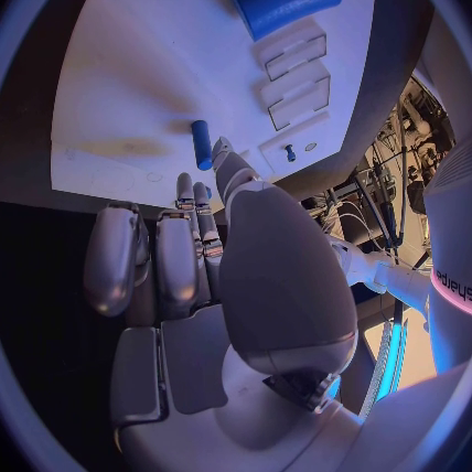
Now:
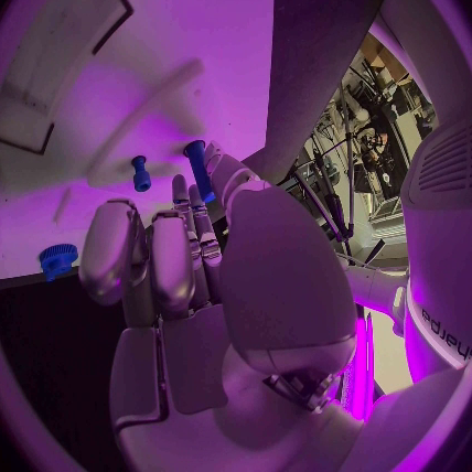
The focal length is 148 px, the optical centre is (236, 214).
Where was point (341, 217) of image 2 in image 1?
[392, 225]
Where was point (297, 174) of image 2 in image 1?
[358, 181]
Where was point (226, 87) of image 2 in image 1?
[331, 121]
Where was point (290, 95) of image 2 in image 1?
[358, 123]
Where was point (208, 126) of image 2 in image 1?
[319, 137]
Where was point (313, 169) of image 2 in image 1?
[372, 177]
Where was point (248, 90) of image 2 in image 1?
[339, 123]
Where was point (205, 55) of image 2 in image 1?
[329, 110]
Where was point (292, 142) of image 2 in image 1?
[355, 149]
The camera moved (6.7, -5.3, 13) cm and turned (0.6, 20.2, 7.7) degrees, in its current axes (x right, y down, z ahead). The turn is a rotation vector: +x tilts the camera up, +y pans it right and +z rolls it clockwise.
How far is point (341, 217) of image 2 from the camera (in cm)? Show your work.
Same point in image 1: (392, 225)
Lens distortion: too large to triangulate
Depth ≈ 56.9 cm
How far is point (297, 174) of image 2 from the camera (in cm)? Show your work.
Same point in image 1: (358, 181)
Lens distortion: too large to triangulate
Depth ≈ 57.2 cm
